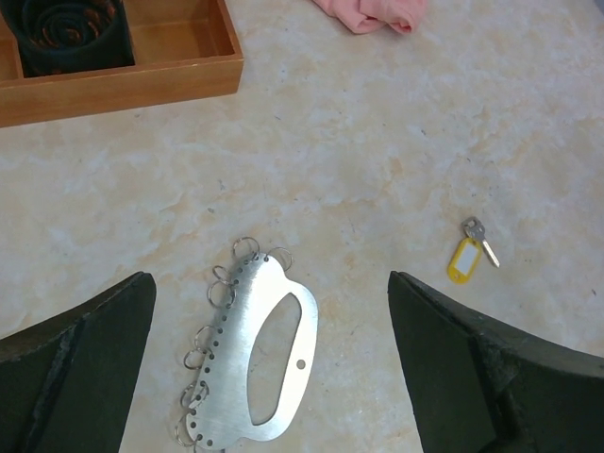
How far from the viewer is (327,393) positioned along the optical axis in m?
0.33

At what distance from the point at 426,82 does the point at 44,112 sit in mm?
381

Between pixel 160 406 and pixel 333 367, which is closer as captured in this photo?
pixel 160 406

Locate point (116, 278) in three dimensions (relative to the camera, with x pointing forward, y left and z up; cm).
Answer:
(30.6, 14.4, -4.1)

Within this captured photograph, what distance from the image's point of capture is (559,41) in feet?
1.80

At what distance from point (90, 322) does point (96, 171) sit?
10.69 inches

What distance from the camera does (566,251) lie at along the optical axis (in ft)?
1.44

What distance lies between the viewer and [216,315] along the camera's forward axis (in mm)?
319

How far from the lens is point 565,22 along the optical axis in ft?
1.85

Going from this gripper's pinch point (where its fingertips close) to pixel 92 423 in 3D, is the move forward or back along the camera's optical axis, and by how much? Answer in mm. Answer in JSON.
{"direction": "back", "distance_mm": 55}

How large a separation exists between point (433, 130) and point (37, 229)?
0.39 m

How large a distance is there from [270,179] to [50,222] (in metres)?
0.18

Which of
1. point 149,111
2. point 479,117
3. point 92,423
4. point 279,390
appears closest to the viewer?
point 92,423

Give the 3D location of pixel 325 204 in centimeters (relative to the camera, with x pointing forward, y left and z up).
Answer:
(37.8, -2.0, 2.0)

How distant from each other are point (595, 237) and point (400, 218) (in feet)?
0.75

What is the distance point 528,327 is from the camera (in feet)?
1.30

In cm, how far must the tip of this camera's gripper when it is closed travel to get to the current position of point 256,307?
18.9

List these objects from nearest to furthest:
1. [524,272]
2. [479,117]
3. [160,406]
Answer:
[160,406] < [524,272] < [479,117]

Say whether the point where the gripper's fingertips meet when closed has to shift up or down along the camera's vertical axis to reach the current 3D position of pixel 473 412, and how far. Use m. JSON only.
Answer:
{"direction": "down", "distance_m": 0.020}

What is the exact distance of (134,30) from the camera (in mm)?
374

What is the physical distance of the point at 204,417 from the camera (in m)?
0.29

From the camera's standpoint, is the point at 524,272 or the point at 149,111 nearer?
the point at 149,111

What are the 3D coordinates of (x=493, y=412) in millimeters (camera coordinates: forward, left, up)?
(81, -37, -36)

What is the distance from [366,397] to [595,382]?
0.30 metres

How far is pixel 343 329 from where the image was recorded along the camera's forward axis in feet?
1.13

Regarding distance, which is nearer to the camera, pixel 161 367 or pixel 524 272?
pixel 161 367

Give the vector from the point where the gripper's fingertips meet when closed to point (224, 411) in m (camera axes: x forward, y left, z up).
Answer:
(0.150, 0.047, -0.118)
